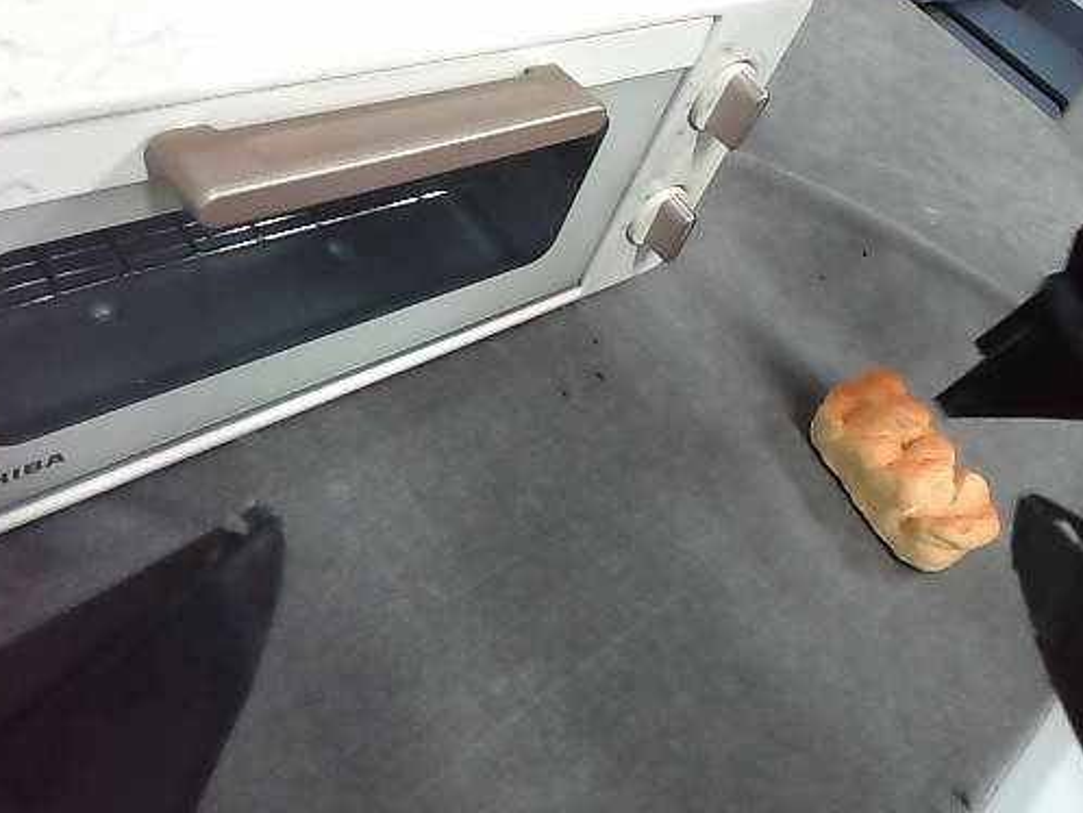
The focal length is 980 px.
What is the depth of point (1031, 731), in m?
0.47
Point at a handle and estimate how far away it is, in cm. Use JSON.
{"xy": [231, 177], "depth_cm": 24.0}
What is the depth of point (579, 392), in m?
0.49
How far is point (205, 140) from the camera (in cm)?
24.6
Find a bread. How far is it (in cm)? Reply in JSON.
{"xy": [927, 507], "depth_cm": 47.4}
